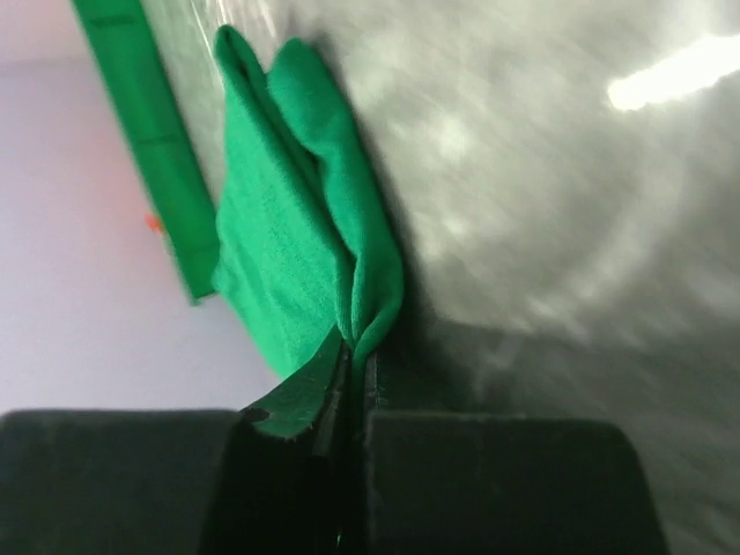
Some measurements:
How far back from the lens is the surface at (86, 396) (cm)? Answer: 67.6 centimetres
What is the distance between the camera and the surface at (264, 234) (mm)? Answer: 184 millimetres
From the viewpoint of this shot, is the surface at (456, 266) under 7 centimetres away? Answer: no
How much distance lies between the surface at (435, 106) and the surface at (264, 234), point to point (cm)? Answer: 11.7 centimetres
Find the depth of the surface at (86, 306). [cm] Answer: 67.1 centimetres
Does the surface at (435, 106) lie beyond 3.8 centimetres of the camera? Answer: yes
